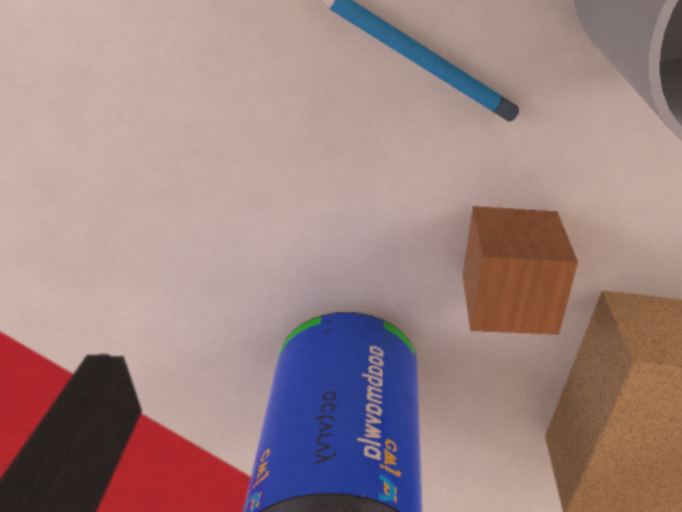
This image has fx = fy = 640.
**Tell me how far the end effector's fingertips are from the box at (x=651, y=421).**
Approximately 240 millimetres

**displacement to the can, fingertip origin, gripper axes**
33 millimetres to the left; 137 millimetres down; 102 millimetres forward

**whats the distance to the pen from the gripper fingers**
Approximately 173 millimetres

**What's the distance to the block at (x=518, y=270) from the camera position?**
Approximately 269 millimetres

